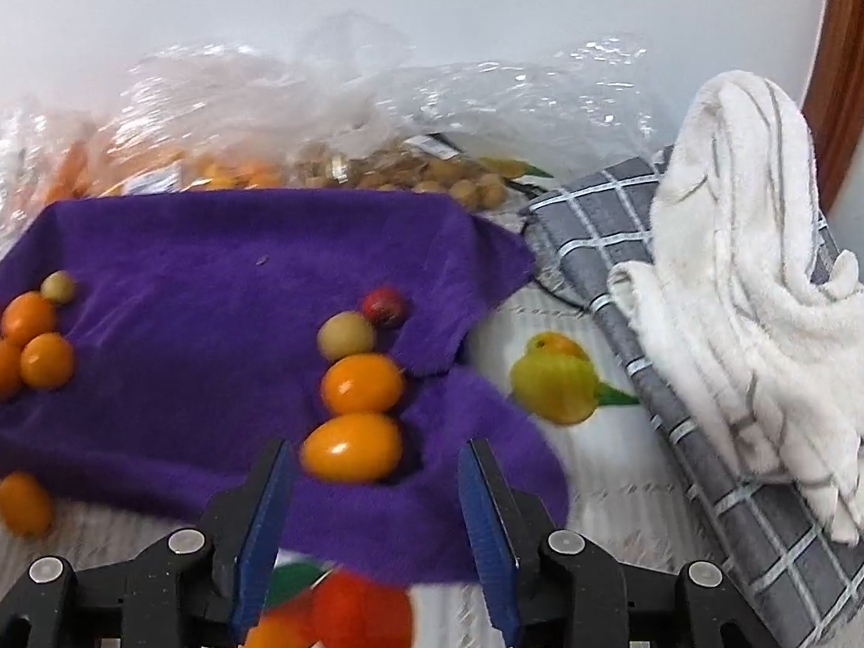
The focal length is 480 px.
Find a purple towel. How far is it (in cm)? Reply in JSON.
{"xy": [199, 309], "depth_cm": 28.2}
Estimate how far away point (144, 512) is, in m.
0.20
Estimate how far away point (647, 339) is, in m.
0.21
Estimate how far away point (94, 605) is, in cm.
6.1
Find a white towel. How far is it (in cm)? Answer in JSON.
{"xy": [771, 358], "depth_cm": 17.1}
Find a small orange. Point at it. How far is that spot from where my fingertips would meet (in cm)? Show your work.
Where the fingertips would meet: pixel (379, 461), depth ≈ 12.9 cm
Small orange: pixel (364, 383), depth ≈ 21.6 cm
Ahead = object depth − fingertip depth = 21.6 − 12.9 = 8.7 cm
Right of the fingertips ≈ -0.6 cm
Down from the fingertips ≈ -1.2 cm
Distance = √(ahead² + right² + down²) = √(8.7² + (-0.6)² + (-1.2)²) = 8.8 cm
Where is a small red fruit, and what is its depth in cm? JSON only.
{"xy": [381, 306], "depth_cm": 25.7}
